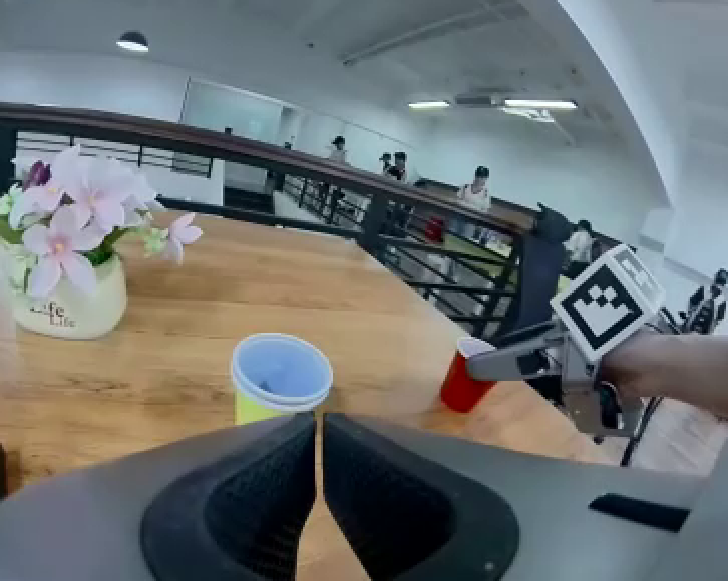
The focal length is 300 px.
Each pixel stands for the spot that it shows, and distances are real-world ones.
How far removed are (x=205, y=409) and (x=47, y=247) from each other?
0.186 meters

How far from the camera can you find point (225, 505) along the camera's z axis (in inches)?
2.37

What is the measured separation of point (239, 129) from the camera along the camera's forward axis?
5.079 meters

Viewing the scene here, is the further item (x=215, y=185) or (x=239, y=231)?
(x=215, y=185)

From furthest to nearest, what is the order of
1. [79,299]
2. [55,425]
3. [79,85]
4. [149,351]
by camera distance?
1. [79,85]
2. [149,351]
3. [79,299]
4. [55,425]

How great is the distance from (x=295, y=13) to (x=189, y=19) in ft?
5.733

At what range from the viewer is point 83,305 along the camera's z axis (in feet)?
0.710

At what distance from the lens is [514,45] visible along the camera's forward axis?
3.247 metres

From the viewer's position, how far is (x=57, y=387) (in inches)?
6.87

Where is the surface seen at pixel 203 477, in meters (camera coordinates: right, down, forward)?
(-0.037, 0.046, 0.060)

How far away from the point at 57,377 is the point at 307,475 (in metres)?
0.259

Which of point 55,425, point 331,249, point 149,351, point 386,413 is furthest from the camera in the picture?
point 331,249

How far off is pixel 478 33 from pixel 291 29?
3097 millimetres

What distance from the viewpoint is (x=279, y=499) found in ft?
0.271

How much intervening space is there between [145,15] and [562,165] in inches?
295.42

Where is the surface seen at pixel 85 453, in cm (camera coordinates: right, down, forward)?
(-19.3, 12.3, 14.9)

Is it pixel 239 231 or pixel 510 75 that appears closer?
pixel 239 231

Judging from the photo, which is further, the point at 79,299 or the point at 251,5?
the point at 251,5

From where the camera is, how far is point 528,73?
3.768 meters

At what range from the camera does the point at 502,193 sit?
5.539 metres

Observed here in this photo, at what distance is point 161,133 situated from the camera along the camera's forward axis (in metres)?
0.663

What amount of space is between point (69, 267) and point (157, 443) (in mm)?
152

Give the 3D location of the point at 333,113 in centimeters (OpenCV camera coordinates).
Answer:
(-50.6, -344.7, 530.1)
